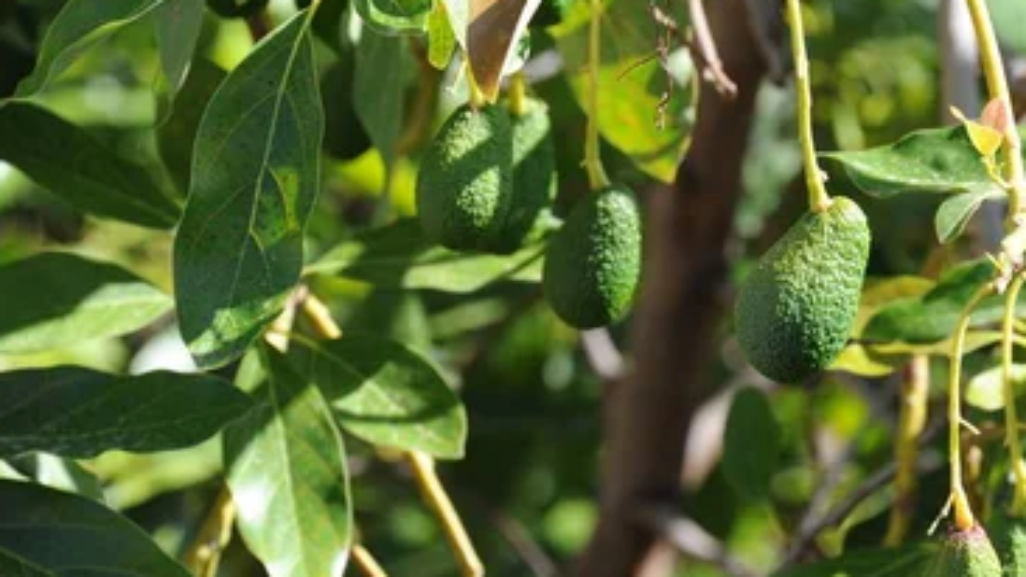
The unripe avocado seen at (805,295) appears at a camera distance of 1.28m.
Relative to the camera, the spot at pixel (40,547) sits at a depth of 1.51m.
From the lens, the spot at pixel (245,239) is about 1.39m away.
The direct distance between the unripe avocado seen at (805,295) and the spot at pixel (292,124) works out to 0.25m.
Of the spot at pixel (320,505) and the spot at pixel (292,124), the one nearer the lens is the spot at pixel (292,124).
